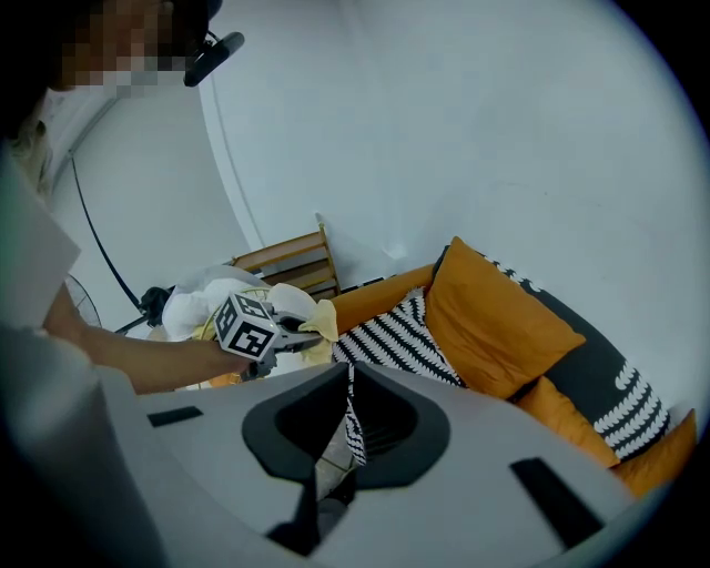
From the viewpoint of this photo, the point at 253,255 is 41.0 inches away.
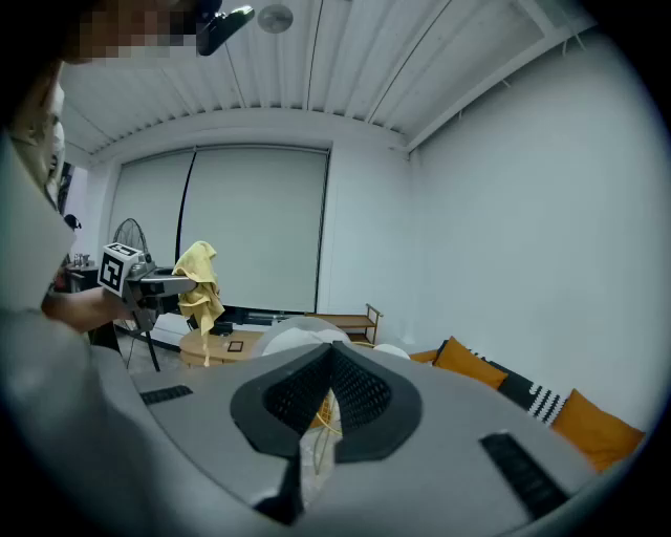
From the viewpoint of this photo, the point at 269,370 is 2.6 inches away.
